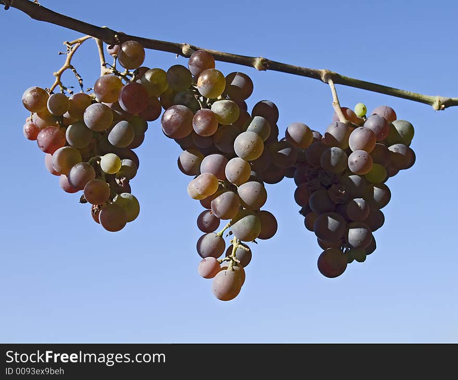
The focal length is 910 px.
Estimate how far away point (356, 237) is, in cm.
52.3
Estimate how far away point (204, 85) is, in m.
0.51
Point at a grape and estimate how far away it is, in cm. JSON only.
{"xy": [177, 122], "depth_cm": 49.9}
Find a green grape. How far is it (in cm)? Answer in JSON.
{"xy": [211, 83], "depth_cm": 50.3}
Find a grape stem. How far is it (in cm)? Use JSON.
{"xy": [334, 97], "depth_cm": 55.1}
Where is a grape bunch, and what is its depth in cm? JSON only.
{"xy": [223, 163], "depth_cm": 50.6}
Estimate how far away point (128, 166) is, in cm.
51.2
